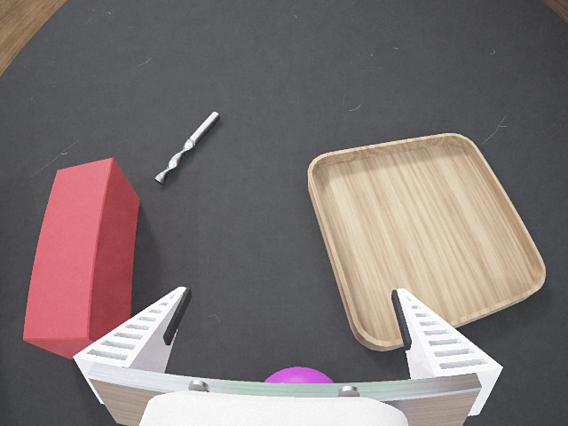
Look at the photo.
Q: What's the camera depth reading for the spot at (74, 208), in m? Roughly is fine. Format: JSON
A: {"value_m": 0.19}
Q: The spot at (270, 225) vs the box at (82, 259): is the first one nearer the camera? Format: JSON
A: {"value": false}
Q: How far from the camera would you say the tray at (421, 233) is, in m? Roughly is fine. Format: JSON
A: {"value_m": 0.21}
Q: Now find how far the spot at (74, 208) is from the spot at (535, 4). Answer in m. Roughly is fine. Format: JSON
A: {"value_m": 0.71}
Q: Is the spot at (112, 174) nearer to the camera than the spot at (457, 94), or the other way round? Format: JSON
A: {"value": "spot at (112, 174)"}
